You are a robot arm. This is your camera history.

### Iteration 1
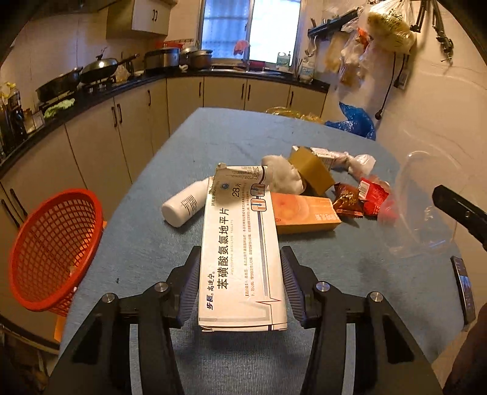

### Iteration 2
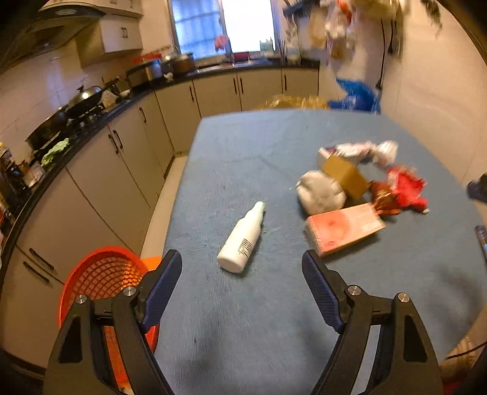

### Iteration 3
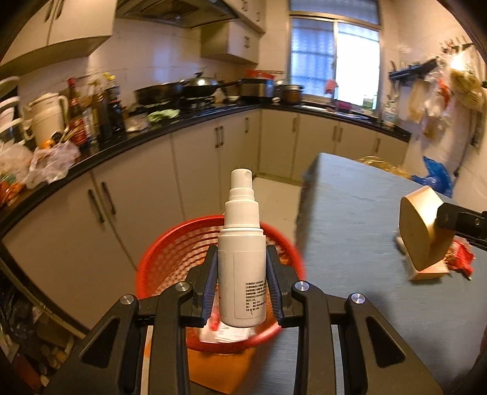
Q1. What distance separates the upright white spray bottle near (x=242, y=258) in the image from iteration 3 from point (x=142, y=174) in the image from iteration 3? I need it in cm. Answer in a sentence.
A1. I'd say 67.5 centimeters.

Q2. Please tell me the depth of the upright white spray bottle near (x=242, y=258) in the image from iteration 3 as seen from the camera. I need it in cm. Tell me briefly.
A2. 9.6 centimeters.

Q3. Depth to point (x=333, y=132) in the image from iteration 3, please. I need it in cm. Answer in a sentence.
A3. That's 141.2 centimeters.

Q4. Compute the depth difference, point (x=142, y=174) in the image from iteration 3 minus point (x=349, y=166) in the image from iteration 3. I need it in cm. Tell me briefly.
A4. By about 12.4 centimeters.

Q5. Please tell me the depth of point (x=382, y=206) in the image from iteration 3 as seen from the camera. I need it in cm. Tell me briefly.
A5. Roughly 34.0 centimeters from the viewpoint.

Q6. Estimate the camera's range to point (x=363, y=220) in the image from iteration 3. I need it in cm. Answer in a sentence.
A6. It's about 30.0 centimeters away.

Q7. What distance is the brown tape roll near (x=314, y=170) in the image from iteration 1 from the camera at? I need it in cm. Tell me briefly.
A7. Close to 22.6 centimeters.

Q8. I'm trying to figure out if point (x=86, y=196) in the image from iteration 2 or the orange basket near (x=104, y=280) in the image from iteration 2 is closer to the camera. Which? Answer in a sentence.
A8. The orange basket near (x=104, y=280) in the image from iteration 2 is the nearer one.

